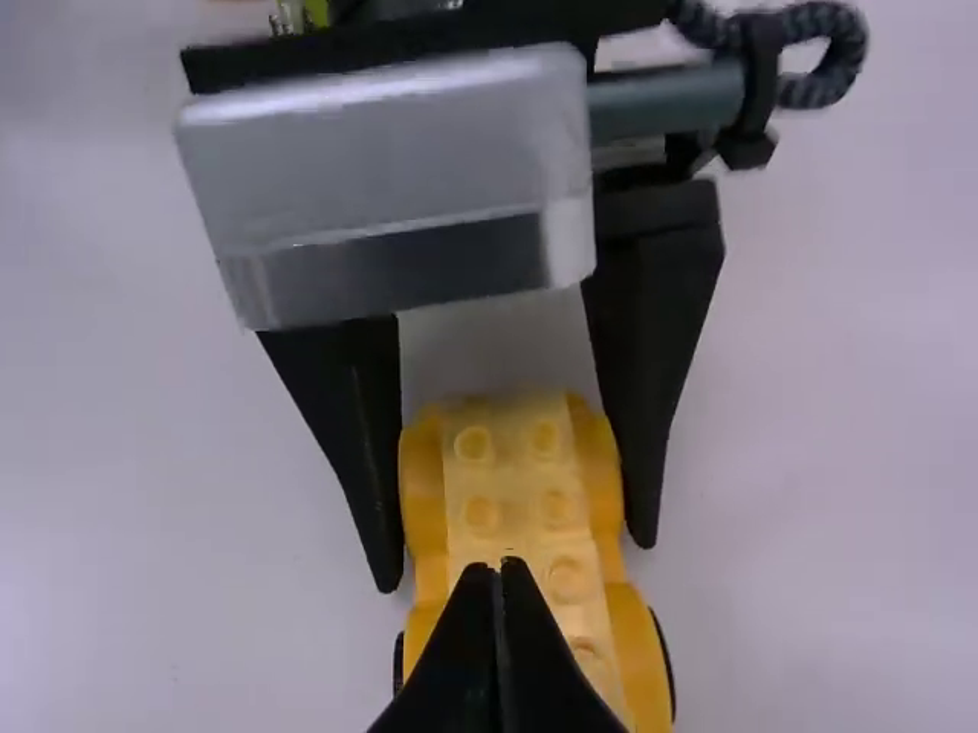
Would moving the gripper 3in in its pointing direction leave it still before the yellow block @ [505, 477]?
No.
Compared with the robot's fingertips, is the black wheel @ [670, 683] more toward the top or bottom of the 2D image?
Bottom.
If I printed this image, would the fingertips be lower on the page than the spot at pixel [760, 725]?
No.
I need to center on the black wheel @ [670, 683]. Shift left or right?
right
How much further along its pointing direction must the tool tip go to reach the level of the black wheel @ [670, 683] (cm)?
1.6
